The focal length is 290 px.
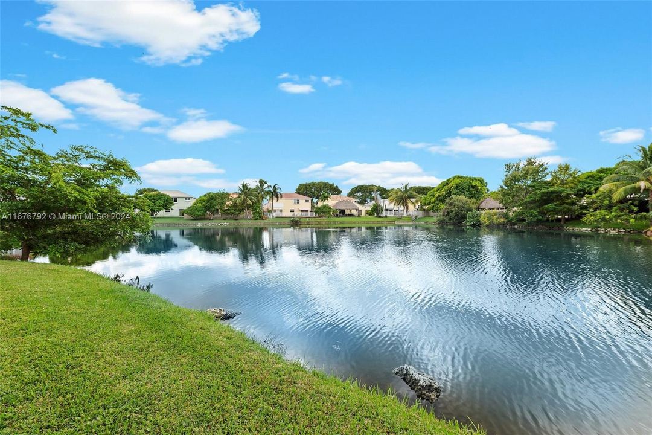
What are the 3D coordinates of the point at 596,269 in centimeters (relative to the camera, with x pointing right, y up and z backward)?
(1608, -311, -1750)

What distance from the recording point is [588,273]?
1673cm

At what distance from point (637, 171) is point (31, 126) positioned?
5673 centimetres

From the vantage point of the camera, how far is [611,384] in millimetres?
6492

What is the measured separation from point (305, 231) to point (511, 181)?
3623cm

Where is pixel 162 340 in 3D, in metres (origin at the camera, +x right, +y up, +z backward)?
(-3.39, -2.55, -6.10)

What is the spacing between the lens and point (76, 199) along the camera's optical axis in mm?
12070

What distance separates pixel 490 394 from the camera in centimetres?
615

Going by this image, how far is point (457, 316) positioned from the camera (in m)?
10.6

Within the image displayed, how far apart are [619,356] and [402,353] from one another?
5.60 meters

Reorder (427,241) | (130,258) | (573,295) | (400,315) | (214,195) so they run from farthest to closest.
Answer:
(214,195), (427,241), (130,258), (573,295), (400,315)

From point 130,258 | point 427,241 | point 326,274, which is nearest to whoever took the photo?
point 326,274

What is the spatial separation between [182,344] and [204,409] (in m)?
2.31

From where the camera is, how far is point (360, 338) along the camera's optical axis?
8820 mm

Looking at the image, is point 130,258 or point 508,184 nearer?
point 130,258

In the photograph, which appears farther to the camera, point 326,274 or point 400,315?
point 326,274

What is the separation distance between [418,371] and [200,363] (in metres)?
4.83

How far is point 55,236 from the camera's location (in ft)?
44.0

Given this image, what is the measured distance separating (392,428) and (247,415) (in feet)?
6.67

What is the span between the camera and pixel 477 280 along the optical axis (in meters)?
15.9

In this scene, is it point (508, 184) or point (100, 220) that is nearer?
point (100, 220)

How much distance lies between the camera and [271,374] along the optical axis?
5.21 meters

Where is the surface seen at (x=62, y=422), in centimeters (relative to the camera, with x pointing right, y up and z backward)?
(-328, -255, -366)
